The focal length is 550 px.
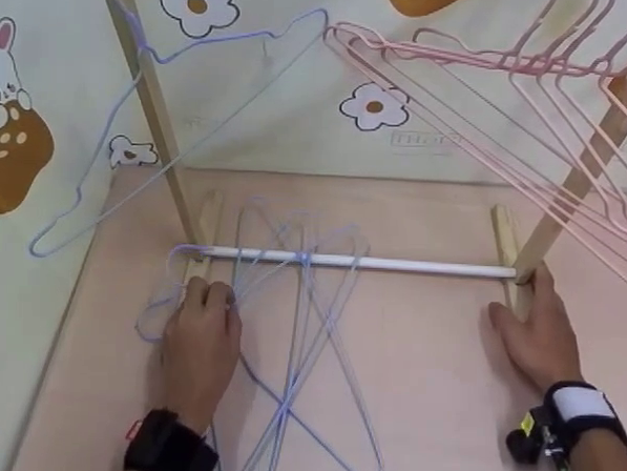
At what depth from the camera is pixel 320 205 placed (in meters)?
0.818

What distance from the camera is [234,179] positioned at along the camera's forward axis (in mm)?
830

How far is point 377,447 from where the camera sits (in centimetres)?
64.6

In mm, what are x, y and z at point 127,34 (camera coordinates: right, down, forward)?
(-154, -165, 429)

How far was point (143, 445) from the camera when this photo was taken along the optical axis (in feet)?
1.681

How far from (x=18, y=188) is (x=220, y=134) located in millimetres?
280

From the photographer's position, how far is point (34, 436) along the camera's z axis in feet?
2.085

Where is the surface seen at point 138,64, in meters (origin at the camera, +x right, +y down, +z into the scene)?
(-0.150, -0.146, 0.450)

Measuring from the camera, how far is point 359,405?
2.189 ft

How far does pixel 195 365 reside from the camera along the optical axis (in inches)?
21.68

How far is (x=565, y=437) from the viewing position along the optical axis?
569 millimetres

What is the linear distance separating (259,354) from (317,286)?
0.119m

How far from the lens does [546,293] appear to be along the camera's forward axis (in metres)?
0.688

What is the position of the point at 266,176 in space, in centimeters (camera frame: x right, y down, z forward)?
(-7.4, -9.1, 83.6)
